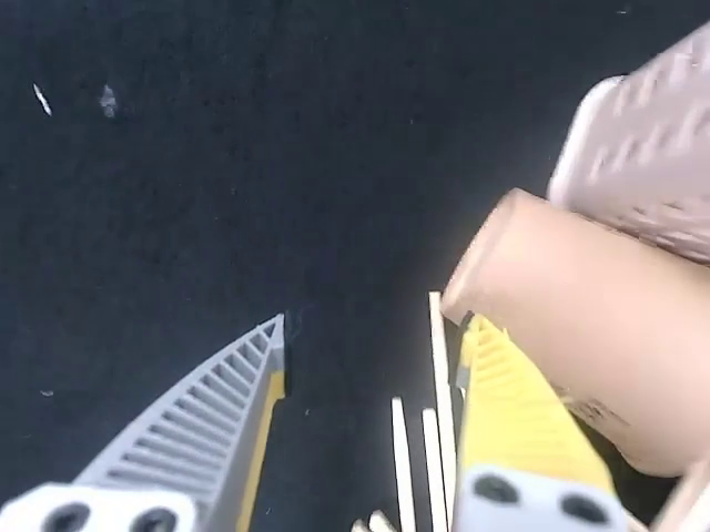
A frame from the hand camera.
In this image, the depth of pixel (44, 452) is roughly 19.6 centimetres.
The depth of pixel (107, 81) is 20.5 centimetres.
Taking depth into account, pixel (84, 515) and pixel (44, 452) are 15.5 centimetres apart.
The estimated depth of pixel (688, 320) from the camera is 14.7 centimetres.
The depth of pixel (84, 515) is 7.0 centimetres.
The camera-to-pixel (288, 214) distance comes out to 20.7 centimetres.
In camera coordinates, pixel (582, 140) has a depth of 20.2 centimetres.
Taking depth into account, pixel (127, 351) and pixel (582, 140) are 20.0 centimetres apart.
